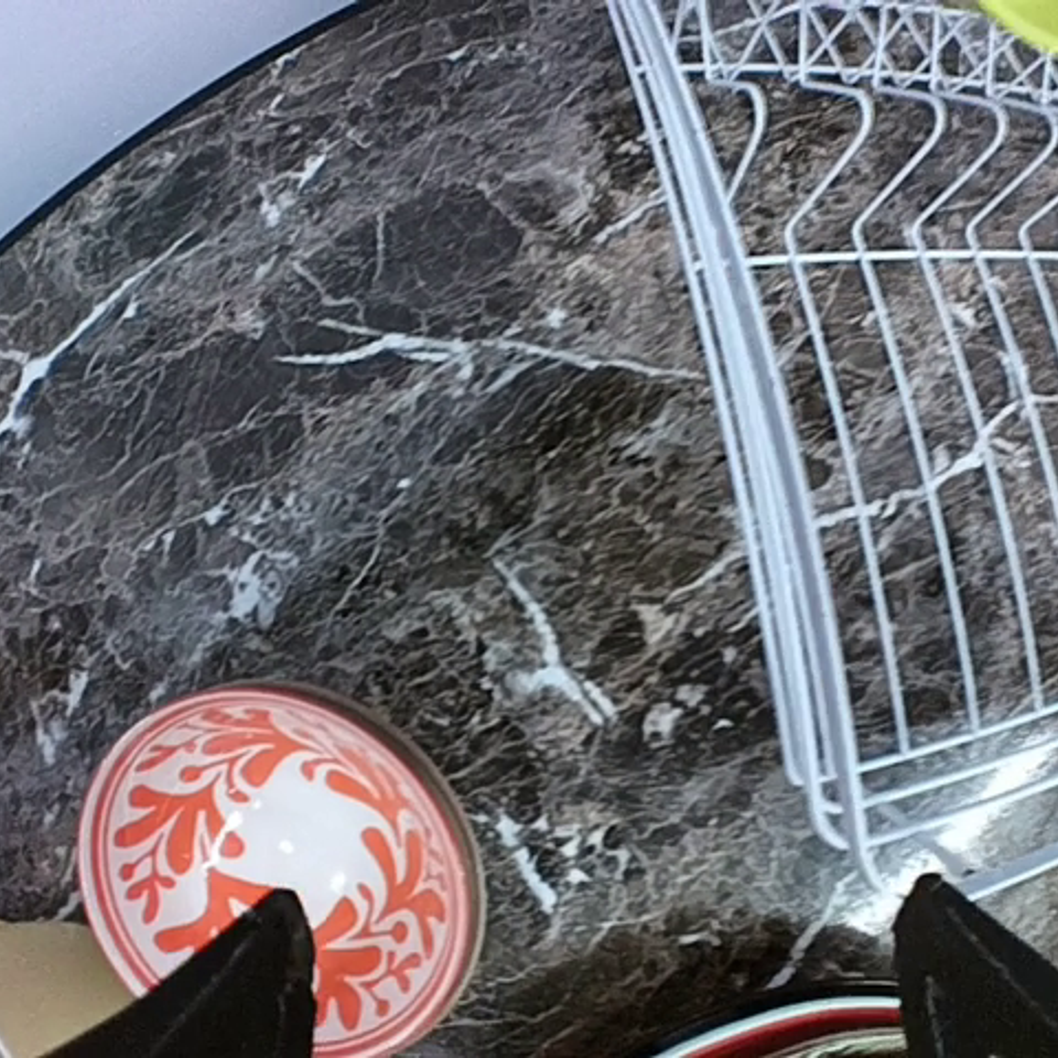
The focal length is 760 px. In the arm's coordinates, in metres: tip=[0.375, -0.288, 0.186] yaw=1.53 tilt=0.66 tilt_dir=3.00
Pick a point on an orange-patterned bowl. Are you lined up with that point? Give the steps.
Orange-patterned bowl: at (243, 792)
Going straight down, the gripper lands at: (566, 798)
Error right in the picture ≈ -0.105 m
Error up in the picture ≈ 0.002 m
Picture right, in the arm's axes = (cos(yaw), sin(yaw)) = (cos(1.53), sin(1.53)) = (0.041, 0.999)
Picture up, in the arm's axes = (-sin(yaw), cos(yaw)) = (-0.999, 0.041)
Move = error right × picture right + error up × picture up = -0.105 × (0.041, 0.999) + 0.002 × (-0.999, 0.041) = (-0.006, -0.105) m
Target = tip + move = (0.375, -0.288) + (-0.006, -0.105) = (0.369, -0.393) m
Length of the move = √((-0.006)² + (-0.105)²) = 0.105 m
Lined up (within 0.02 m)? 0.105 ≥ 0.02, so no
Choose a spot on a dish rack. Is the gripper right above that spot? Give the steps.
Dish rack: at (1008, 325)
Going straight down, the gripper lands at: (566, 798)
Error right in the picture ≈ 0.205 m
Error up in the picture ≈ 0.194 m
Picture right, in the arm's axes = (cos(yaw), sin(yaw)) = (cos(1.53), sin(1.53)) = (0.041, 0.999)
Picture up, in the arm's axes = (-sin(yaw), cos(yaw)) = (-0.999, 0.041)
Move = error right × picture right + error up × picture up = 0.205 × (0.041, 0.999) + 0.194 × (-0.999, 0.041) = (-0.185, 0.213) m
Target = tip + move = (0.375, -0.288) + (-0.185, 0.213) = (0.190, -0.075) m
Length of the move = √((-0.185)² + 0.213²) = 0.282 m
Lined up (within 0.02 m)? 0.282 ≥ 0.02, so no
